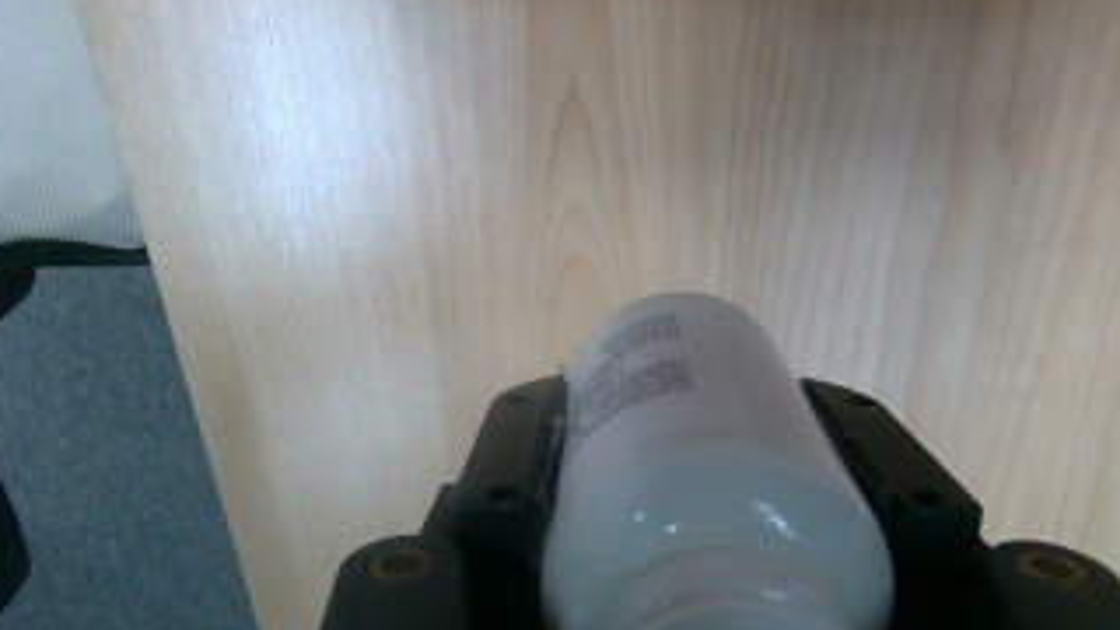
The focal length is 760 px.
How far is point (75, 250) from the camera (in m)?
0.337
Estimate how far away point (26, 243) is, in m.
0.288
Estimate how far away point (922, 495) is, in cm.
8.0
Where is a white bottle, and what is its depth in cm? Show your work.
Location: (715, 554)
Opposite edges: (544, 560), (887, 560)
Size in pixels = 887 - 544 = 343 px
Real size ≈ 3.3 cm
Distance from the camera = focal length × real size / size in pixels = 760 × 3.3 / 343 = 7.3 cm
